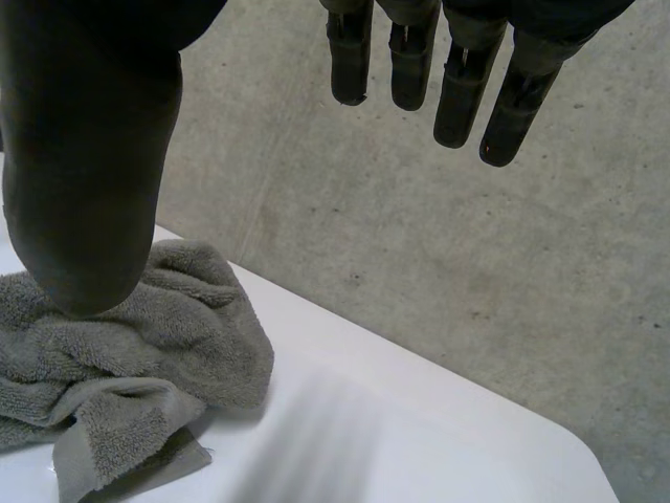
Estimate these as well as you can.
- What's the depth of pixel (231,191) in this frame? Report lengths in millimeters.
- 735 mm
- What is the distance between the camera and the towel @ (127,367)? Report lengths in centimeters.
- 33.2 cm
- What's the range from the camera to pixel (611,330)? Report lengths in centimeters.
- 61.8 cm
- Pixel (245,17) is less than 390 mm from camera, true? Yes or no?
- No
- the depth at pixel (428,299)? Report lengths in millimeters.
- 680 mm
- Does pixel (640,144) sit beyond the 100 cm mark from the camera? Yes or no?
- No
